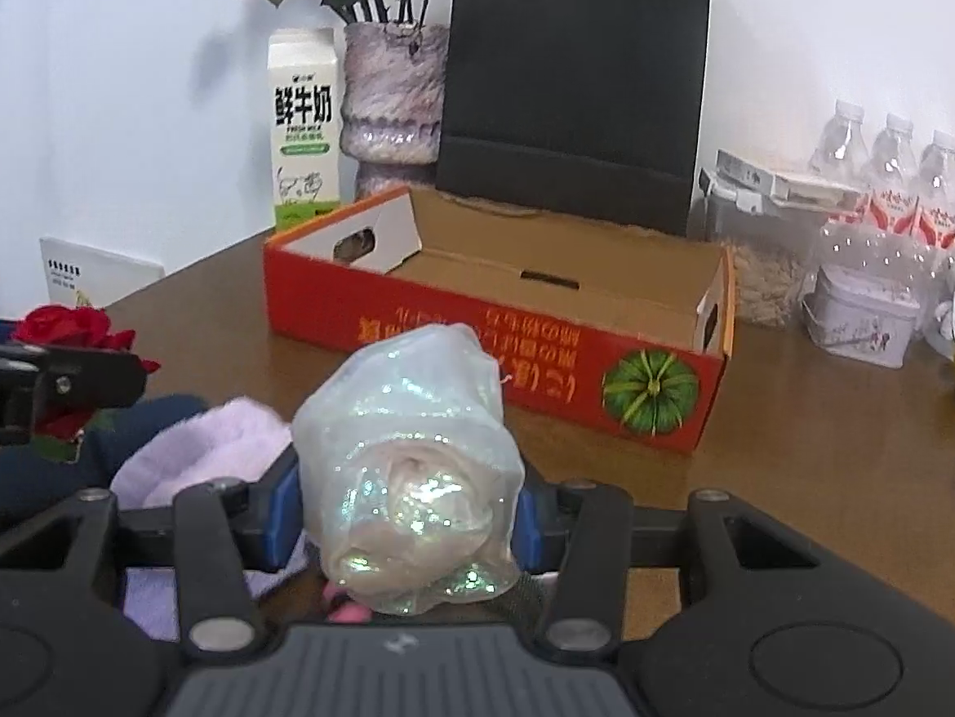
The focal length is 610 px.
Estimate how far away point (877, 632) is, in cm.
4.4
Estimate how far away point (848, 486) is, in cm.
29.5
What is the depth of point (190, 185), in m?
0.909
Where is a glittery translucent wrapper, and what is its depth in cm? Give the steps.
Pixel: (411, 467)
Opposite edges: (302, 494), (518, 450)
Span in the image = √((518 − 302)² + (494 − 450)²) = 220 px
Physical span ≈ 4.2 cm
Distance = focal length × physical span / span in the image = 610 × 4.2 / 220 = 11.6 cm
